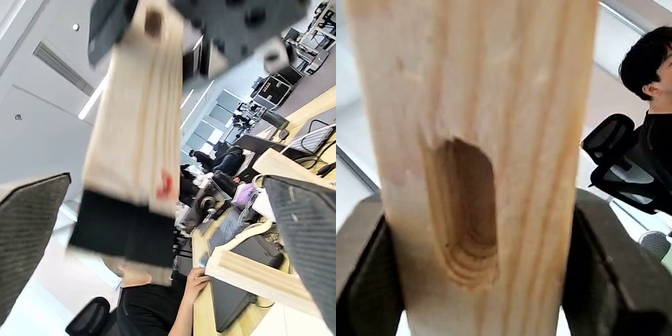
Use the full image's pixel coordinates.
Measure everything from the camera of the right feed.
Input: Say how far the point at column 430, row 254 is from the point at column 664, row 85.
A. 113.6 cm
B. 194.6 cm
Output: A.
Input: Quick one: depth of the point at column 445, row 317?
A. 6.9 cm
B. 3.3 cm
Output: A.
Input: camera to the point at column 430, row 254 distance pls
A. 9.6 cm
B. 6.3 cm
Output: B.
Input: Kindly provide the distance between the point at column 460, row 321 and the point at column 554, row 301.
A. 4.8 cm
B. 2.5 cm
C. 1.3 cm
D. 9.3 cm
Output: B.
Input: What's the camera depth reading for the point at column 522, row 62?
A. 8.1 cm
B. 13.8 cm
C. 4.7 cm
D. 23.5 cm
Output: C.
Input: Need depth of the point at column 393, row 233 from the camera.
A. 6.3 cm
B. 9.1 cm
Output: A.
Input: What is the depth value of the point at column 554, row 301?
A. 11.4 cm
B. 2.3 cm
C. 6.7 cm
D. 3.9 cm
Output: C.
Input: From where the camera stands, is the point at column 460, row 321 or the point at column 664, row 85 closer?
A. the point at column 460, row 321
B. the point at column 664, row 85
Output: A.
